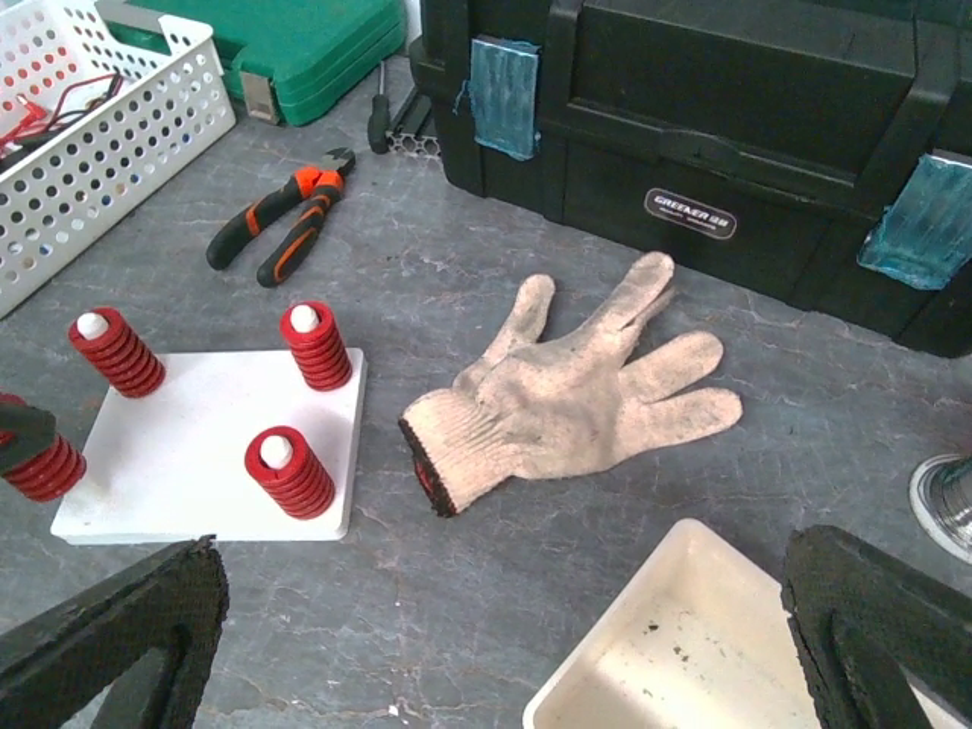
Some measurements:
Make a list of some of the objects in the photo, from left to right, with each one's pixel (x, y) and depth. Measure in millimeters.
white plastic basket: [63, 196], 436 mm
red ring stack: [119, 354], 344 mm
white board: [166, 465], 345 mm
red ring stack: [304, 489], 300 mm
green plastic case: [310, 52], 525 mm
red ring stack: [321, 354], 337 mm
orange and black pliers: [322, 186], 475 mm
black screwdriver: [378, 123], 526 mm
white work glove: [573, 404], 349 mm
beige plastic tray: [699, 637], 291 mm
black toolbox: [802, 154], 318 mm
round metal object: [940, 488], 322 mm

